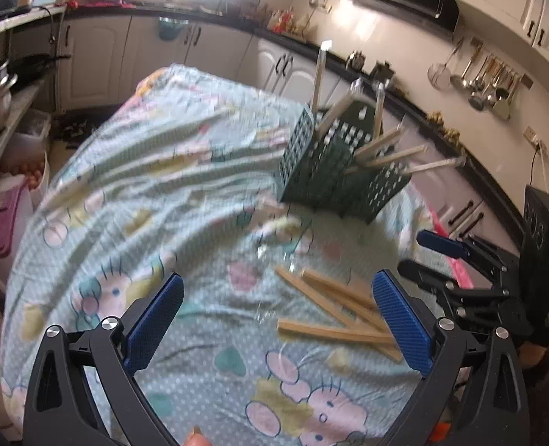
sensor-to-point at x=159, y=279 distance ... 17.6 cm
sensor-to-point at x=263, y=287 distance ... 22.4 cm
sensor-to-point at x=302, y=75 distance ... 103.1 cm
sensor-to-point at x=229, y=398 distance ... 14.3 cm
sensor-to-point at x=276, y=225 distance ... 28.3 cm
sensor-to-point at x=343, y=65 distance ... 113.1 cm
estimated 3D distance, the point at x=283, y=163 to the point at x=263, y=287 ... 18.7 cm
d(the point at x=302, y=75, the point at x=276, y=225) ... 107.7 cm
